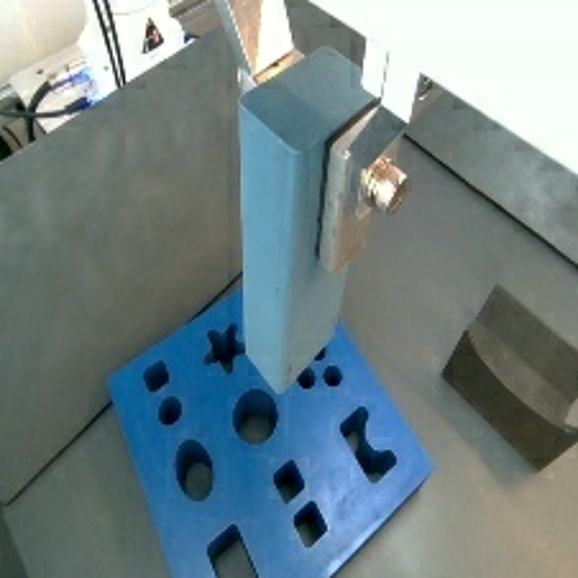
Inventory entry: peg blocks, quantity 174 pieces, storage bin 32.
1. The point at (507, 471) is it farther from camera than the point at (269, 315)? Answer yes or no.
yes
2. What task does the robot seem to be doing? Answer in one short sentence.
It seems to be inserting a held block into a matching hole in a board.
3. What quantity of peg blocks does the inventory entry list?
174 pieces
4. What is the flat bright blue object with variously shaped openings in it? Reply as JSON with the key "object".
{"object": "shape-sorting board"}
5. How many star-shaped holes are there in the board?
One star-shaped hole
